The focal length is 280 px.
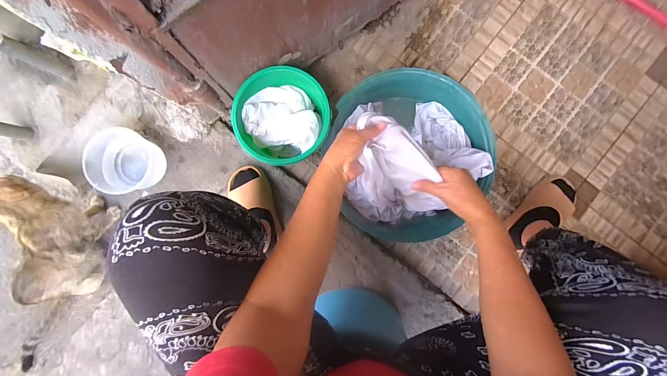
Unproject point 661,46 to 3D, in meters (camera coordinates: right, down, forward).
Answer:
(0.806, -0.348, 0.693)

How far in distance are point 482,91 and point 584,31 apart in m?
0.296

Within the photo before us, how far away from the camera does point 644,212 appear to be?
690 millimetres

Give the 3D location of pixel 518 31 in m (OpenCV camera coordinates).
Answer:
(0.467, -0.394, 0.711)

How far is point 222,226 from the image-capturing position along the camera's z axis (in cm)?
31.2

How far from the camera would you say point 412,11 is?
0.725m

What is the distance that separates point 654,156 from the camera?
69.3cm

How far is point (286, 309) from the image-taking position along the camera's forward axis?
29.5cm

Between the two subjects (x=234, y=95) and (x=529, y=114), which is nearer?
(x=234, y=95)

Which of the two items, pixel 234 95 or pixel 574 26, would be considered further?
pixel 574 26

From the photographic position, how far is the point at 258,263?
0.335m

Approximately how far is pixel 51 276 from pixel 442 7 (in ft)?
3.472

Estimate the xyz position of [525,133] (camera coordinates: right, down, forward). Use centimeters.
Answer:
(48.1, -13.7, 70.8)

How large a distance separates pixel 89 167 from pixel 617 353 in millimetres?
930

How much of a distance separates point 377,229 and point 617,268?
415mm

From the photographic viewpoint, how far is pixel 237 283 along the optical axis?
305 millimetres

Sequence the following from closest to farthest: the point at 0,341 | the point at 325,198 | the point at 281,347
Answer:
the point at 281,347 → the point at 325,198 → the point at 0,341

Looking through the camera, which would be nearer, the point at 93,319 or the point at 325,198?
the point at 325,198

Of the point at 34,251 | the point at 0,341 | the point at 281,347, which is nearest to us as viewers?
the point at 281,347

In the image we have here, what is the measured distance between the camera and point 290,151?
26.74 inches

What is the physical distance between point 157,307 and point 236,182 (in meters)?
0.430

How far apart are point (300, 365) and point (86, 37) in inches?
17.92

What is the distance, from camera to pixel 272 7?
449 mm
